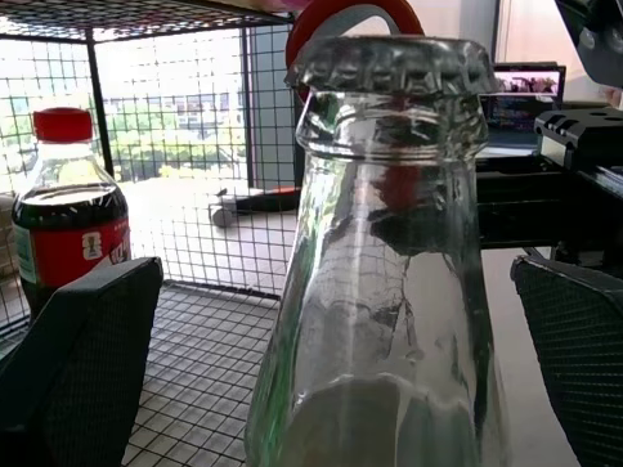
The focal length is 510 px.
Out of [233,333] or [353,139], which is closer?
[353,139]

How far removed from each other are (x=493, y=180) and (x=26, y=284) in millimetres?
241

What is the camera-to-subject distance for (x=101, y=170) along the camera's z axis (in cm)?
28.0

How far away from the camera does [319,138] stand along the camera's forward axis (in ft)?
0.276

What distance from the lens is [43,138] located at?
0.829 feet

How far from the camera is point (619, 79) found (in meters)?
0.153

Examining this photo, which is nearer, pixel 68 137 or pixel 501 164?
pixel 501 164

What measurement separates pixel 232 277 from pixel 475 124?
363mm

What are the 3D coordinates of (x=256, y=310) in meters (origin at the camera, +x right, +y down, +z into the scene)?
(-0.040, 0.056, 0.375)

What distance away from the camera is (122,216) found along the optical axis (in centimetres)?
28.1

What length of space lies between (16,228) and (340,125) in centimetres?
23.7

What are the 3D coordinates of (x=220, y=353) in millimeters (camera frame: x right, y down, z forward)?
(-57, 75, 321)

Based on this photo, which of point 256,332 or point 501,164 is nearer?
point 501,164

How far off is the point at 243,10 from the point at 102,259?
0.506 ft

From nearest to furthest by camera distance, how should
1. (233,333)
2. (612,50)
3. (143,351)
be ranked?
(143,351)
(612,50)
(233,333)

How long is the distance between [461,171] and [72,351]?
0.061 metres

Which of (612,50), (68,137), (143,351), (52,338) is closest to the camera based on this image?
(52,338)

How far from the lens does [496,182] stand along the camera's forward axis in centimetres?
16.5

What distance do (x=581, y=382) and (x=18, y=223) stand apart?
26.2 cm

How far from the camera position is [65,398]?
0.059 metres

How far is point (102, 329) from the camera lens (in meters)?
0.070

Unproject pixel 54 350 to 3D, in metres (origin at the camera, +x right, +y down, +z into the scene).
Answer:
(-0.032, 0.014, 0.061)

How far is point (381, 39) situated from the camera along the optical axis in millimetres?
78
